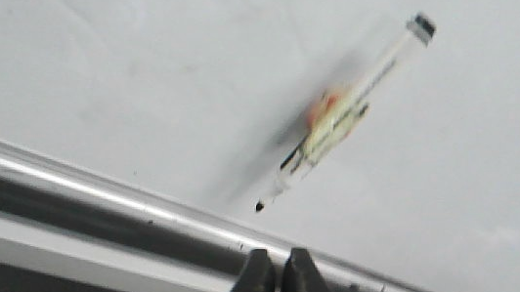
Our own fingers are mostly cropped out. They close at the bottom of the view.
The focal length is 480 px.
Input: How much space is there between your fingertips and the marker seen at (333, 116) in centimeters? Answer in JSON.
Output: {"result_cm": 14.9}
